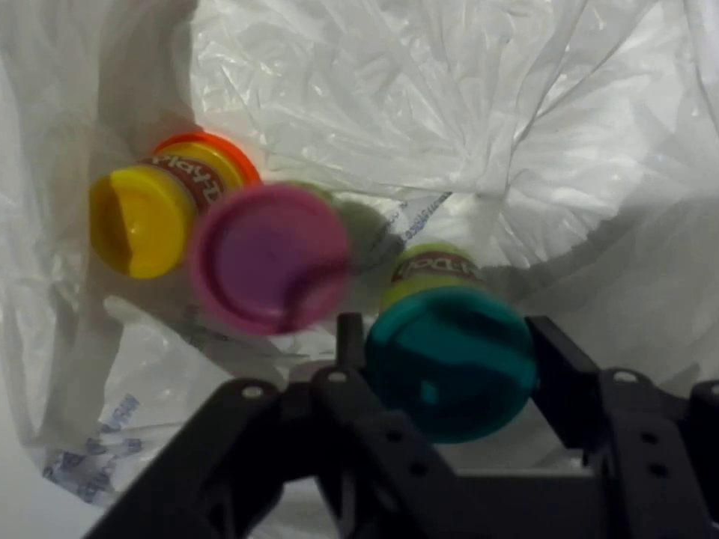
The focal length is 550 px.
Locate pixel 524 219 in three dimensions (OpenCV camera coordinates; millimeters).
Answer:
(62, -19, 209)

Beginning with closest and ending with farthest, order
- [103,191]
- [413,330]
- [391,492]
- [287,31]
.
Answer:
[391,492], [413,330], [103,191], [287,31]

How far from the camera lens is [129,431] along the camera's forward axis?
0.19 metres

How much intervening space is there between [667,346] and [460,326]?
0.10m

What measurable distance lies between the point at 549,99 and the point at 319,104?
8.3cm

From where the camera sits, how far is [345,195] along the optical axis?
222mm

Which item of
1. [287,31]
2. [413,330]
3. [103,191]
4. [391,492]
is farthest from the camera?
[287,31]

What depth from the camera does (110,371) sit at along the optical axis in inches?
7.30

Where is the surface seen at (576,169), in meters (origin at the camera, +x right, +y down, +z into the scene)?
(0.077, -0.036, 0.199)

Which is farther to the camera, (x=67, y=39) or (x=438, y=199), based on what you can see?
(x=438, y=199)

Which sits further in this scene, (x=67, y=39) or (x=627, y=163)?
(x=627, y=163)

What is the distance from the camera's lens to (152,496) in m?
0.09

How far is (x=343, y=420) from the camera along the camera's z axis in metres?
0.10

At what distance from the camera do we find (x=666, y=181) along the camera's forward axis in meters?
0.19

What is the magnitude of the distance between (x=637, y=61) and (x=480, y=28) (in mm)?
52

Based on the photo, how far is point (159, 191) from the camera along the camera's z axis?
0.582 feet

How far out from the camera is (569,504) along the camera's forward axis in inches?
3.52

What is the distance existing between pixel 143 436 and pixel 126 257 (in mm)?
63

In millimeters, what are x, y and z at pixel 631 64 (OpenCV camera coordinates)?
(89, -67, 182)

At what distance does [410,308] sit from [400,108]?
8.6cm

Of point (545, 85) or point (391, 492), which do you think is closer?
point (391, 492)

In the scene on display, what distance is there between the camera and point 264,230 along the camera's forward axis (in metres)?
0.16

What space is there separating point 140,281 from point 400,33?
5.08 inches
